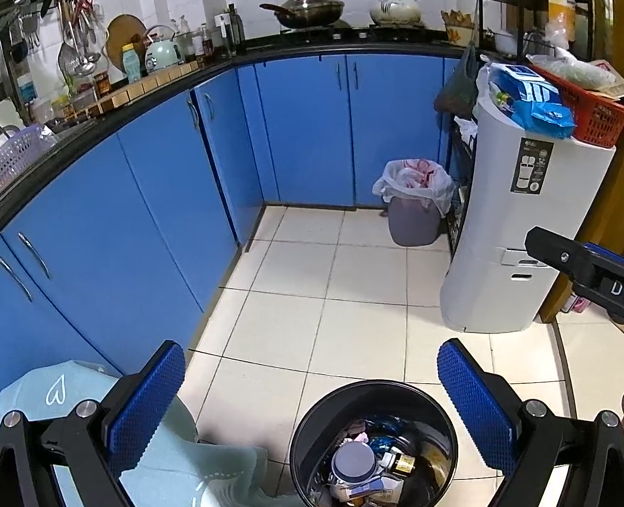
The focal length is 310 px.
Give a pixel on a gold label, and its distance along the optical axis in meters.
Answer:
[401, 462], 0.464 meters

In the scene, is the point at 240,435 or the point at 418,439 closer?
the point at 418,439

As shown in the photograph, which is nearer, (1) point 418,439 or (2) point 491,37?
(1) point 418,439

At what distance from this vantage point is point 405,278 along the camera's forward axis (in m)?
1.151

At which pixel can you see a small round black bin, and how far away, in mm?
(317, 419), 405 mm

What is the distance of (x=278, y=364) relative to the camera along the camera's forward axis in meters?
0.939

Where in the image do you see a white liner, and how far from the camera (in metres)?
(438, 187), 1.099 metres

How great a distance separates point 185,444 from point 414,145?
1271mm

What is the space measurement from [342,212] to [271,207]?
376 mm

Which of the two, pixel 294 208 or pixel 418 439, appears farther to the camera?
pixel 294 208

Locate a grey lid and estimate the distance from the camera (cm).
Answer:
(354, 459), 44.8 cm

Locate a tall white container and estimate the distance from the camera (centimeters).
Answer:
[512,239], 65.8 centimeters

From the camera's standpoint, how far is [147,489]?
19.4cm

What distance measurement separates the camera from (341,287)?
1.155m

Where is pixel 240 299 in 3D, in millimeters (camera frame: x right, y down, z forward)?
(-276, 177, 1157)

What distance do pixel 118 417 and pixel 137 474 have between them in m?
0.253

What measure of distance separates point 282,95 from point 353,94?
0.289 metres

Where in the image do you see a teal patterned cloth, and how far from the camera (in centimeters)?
(211, 489), 20.6 centimeters

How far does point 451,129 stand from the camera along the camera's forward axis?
1.103 metres

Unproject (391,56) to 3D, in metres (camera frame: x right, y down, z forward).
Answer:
(0.296, -0.738, 0.959)

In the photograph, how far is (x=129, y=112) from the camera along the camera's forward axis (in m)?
0.618

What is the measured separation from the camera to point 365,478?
43.3 cm

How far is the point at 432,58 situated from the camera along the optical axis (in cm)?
92.8
